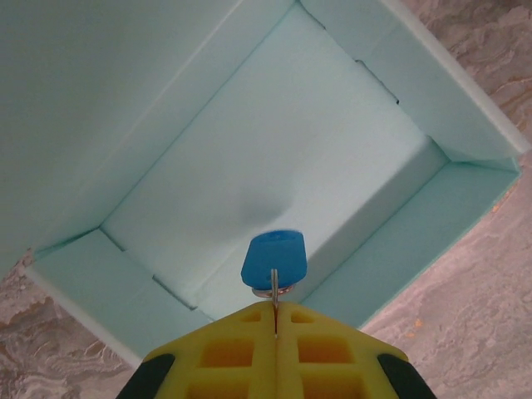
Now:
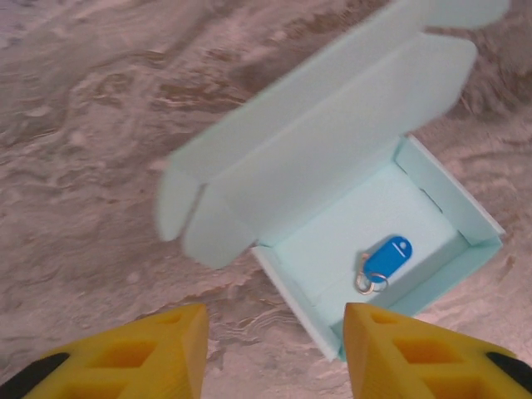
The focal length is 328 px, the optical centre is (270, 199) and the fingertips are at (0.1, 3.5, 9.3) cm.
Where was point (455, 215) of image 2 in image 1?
[424, 110]
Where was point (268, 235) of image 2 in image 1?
[75, 218]
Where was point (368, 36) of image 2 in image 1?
out of view
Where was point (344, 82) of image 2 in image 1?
out of view
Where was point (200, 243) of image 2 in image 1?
out of view
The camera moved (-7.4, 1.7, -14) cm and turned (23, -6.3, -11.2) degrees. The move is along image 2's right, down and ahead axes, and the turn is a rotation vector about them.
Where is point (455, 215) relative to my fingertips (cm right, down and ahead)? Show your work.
In image 1: (424, 110)
Lens distortion: small
Without the rotation = (424, 110) rotated by (-23, 6.3, 11.2) degrees = (471, 279)
Parallax in y = 279 − 215 = 64 px
Pixels from centre = 279 − 199 = 80 px
Depth = (focal length × move down − pixels from centre × move ahead) / parallax = (328 × 1.7 − 80 × (-14)) / 64 = (557.6 − (-1120)) / 64 = 1677.6 / 64 = 26.2 cm
Right of the camera ≈ 15.0 cm
Down from the camera ≈ 1.3 cm
From the fingertips = (right, down, depth) − fingertips = (15.0, 1.3, 26.2) − (0.1, 3.5, 9.3) = (14.9, -2.2, 16.9) cm
Between the fingers? no
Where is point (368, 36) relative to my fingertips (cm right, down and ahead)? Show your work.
In image 1: out of view, so can't triangulate
Depth by eye ≈ 14.7 cm
Right of the camera = (x − centre x) × depth / focal length = (368 − 270) × 14.7 / 328 = 4.4 cm
Down from the camera = (y − centre y) × depth / focal length = (36 − 199) × 14.7 / 328 = -7.3 cm
From the fingertips = (right, down, depth) − fingertips = (4.4, -7.3, 14.7) − (0.1, 3.5, 9.3) = (4.3, -10.8, 5.4) cm
Between the fingers? no
